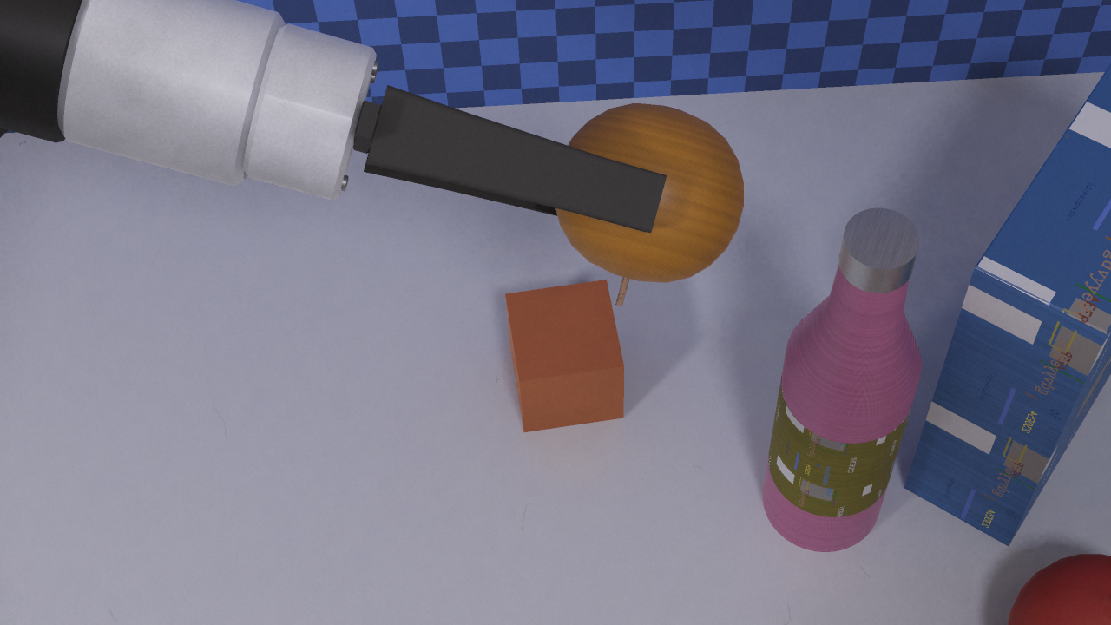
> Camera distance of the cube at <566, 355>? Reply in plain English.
Approximately 858 millimeters.
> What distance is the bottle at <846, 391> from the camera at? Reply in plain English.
Looks like 729 millimeters.
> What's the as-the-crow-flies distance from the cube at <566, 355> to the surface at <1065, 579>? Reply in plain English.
roughly 262 millimeters
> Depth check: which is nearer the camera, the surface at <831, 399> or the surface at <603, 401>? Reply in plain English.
The surface at <831, 399>, it seems.
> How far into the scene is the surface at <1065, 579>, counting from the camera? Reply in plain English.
Roughly 770 millimeters from the viewpoint.
